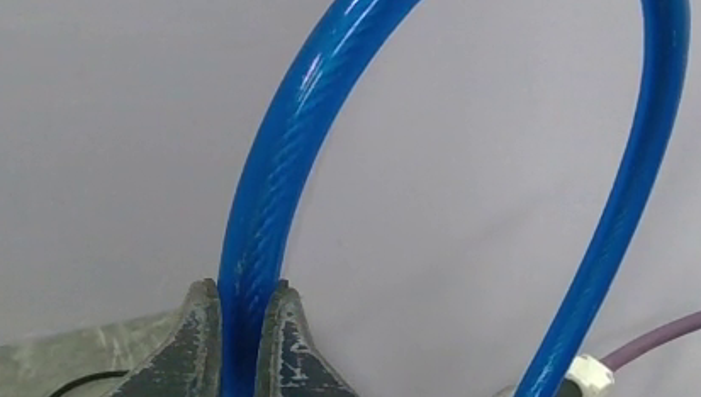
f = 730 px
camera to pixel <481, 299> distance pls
25.1 inches
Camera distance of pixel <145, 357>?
26.2 inches
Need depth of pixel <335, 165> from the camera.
29.6 inches
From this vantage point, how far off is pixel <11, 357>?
23.9 inches
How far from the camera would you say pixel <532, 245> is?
23.5 inches
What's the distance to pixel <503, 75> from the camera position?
23.7 inches
